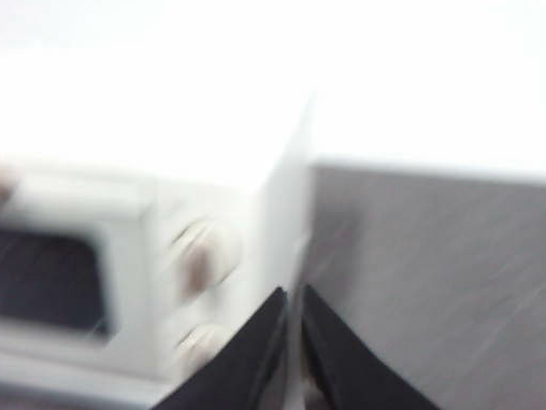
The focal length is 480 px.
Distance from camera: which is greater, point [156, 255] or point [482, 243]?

Farther: point [482, 243]

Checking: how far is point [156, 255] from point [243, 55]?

About 468 millimeters.

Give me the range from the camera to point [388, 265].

Approximately 524 millimeters.

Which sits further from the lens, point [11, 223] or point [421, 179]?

point [421, 179]

